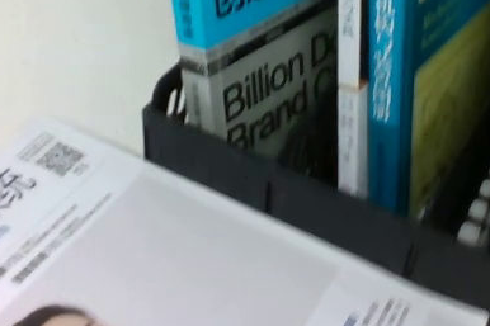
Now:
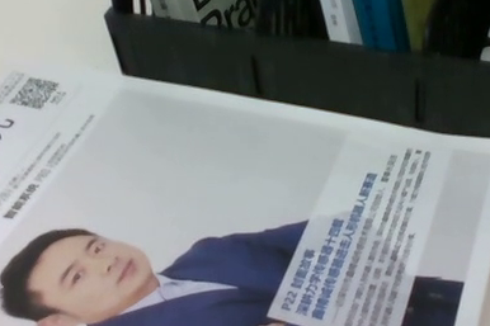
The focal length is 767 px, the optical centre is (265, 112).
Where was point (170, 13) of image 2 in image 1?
[202, 121]
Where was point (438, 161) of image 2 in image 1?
[415, 319]
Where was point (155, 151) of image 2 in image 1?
[161, 246]
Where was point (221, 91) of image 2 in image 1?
[232, 201]
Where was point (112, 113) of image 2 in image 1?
[128, 197]
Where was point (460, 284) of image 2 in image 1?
out of view
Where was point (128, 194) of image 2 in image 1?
[130, 284]
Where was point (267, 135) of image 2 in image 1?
[265, 254]
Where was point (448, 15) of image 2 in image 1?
[450, 186]
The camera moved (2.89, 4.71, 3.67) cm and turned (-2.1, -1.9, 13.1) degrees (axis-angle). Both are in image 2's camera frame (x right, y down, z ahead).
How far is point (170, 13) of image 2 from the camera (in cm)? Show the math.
Match in image 1: (202, 121)
Lens distortion: small
Without the rotation = (202, 121) rotated by (2.1, 1.9, -13.1) degrees = (228, 104)
Disparity in y = 104 - 13 = 91 px
Pixels from centre = 104 - 112 = -8 px
Depth = (focal length * move down - pixels from centre * move ahead) / disparity = (767 * 4.71 - (-8) * 3.67) / 91 = (3612.57 - (-29.36)) / 91 = 3641.93 / 91 = 40.0 cm
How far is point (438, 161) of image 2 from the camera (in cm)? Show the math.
Match in image 1: (415, 319)
Lens distortion: small
Without the rotation = (415, 319) rotated by (2.1, 1.9, -13.1) degrees = (480, 249)
Disparity in y = 249 - 161 = 88 px
Pixels from centre = 249 - 112 = 137 px
Depth = (focal length * move down - pixels from centre * move ahead) / disparity = (767 * 4.71 - 137 * 3.67) / 88 = (3612.57 - 502.79) / 88 = 3109.78 / 88 = 35.3 cm
